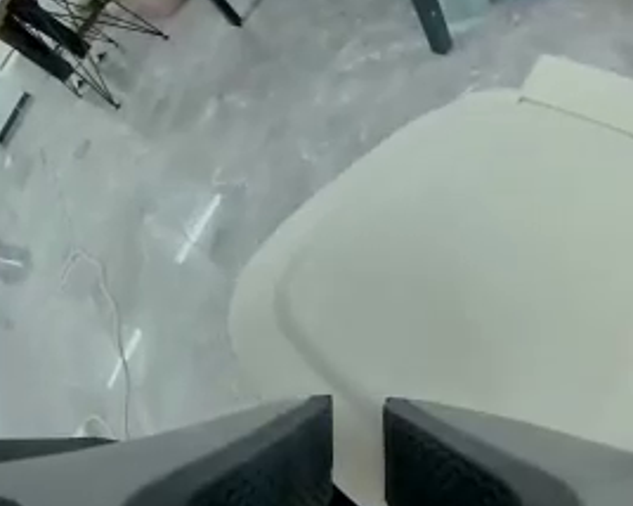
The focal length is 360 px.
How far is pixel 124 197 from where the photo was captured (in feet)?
4.200

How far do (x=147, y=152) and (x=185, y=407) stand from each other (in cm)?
95.3

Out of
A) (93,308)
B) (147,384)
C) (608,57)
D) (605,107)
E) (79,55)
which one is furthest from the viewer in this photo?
(79,55)

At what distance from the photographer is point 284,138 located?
920mm

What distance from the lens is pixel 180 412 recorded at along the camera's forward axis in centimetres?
81.8

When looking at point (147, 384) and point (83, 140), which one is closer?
point (147, 384)

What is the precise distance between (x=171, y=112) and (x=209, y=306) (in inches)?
34.18

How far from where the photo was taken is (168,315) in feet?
3.073

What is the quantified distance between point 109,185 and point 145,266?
22.08 inches

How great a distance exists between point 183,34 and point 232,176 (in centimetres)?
115.7

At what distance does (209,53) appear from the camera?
133.8 centimetres

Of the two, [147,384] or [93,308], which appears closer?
[147,384]

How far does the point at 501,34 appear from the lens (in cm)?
67.9

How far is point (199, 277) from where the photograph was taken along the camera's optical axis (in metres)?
0.919

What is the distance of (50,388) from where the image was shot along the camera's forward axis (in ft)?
3.824

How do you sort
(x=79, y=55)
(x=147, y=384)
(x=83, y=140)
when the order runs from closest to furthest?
(x=147, y=384), (x=83, y=140), (x=79, y=55)

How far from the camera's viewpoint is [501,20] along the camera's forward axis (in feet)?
2.263

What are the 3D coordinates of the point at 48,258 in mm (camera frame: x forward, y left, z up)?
(1514, 1268, -41)

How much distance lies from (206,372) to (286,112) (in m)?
0.703

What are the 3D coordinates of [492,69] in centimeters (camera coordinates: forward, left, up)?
(66.7, -38.0, 40.2)

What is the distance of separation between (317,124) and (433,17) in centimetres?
37.6

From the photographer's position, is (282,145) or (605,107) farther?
(282,145)

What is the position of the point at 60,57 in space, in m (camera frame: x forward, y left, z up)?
(2.177, 1.937, 1.398)
